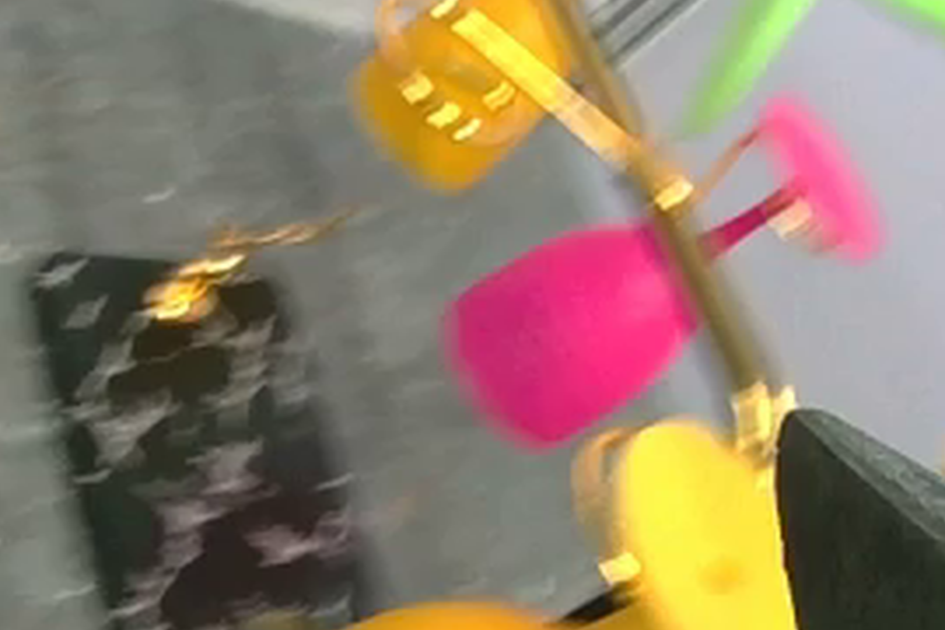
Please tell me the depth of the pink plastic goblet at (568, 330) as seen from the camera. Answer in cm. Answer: 55.9 cm
